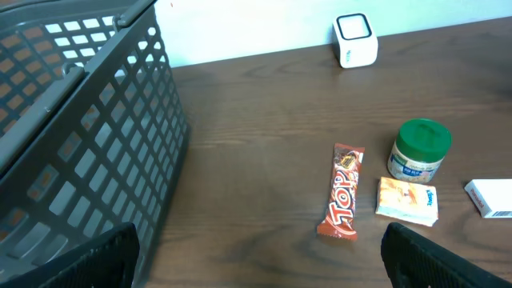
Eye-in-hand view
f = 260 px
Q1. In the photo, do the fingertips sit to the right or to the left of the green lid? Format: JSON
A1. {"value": "left"}

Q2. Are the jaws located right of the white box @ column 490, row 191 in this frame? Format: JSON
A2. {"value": false}

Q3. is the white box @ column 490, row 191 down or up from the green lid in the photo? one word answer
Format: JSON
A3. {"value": "down"}

